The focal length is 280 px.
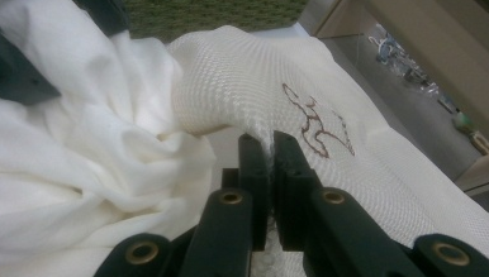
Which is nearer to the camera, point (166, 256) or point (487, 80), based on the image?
point (166, 256)

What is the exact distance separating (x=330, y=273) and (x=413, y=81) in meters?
2.150

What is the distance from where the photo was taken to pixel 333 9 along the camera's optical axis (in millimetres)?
1594

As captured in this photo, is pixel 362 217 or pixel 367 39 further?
pixel 367 39

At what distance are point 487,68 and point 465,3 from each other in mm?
300

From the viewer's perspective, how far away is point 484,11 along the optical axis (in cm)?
115.6

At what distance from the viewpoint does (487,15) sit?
115.5 cm

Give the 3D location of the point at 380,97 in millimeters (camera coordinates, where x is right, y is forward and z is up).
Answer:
(864, 1755, 266)

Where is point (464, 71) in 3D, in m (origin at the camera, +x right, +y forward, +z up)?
(1.004, 1.263, 0.307)

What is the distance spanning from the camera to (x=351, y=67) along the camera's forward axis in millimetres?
1798

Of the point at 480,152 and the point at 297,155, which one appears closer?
the point at 297,155

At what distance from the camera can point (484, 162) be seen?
1658mm

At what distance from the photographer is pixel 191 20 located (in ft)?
1.059

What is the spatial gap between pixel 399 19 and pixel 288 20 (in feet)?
4.135

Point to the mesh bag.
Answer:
(300, 109)

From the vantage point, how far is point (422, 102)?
1911mm

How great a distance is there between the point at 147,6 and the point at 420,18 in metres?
1.478

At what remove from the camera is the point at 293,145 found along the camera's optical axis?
0.094 meters
